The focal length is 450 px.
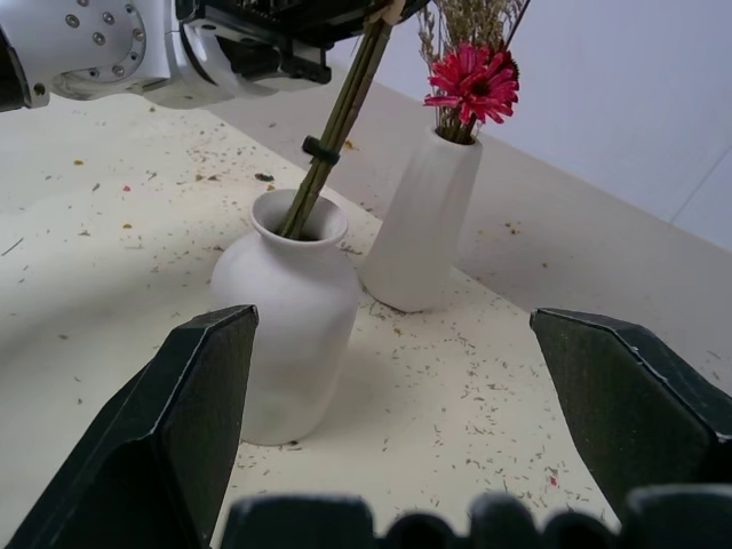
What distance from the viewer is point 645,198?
25.96 inches

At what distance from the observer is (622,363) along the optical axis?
0.237 feet

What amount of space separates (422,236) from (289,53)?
175 millimetres

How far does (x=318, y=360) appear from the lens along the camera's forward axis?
0.23m

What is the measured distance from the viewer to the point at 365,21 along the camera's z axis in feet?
0.61

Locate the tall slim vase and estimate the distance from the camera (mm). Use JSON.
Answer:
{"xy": [423, 224], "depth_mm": 339}

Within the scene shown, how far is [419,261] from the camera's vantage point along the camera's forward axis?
0.36 metres

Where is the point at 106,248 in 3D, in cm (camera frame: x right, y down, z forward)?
(-20.7, -2.1, 36.4)

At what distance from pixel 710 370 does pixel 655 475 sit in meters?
0.46

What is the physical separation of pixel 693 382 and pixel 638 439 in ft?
0.04

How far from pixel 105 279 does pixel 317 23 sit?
0.25 meters

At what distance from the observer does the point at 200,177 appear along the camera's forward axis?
478 mm

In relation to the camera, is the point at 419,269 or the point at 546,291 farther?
the point at 546,291

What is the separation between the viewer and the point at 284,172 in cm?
52.9

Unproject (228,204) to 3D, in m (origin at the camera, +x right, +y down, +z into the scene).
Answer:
(-0.134, -0.071, 0.454)

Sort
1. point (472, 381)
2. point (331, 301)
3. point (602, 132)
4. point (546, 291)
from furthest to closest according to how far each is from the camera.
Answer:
point (602, 132)
point (546, 291)
point (472, 381)
point (331, 301)

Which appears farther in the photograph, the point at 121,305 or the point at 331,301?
the point at 121,305

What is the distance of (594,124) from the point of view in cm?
66.2
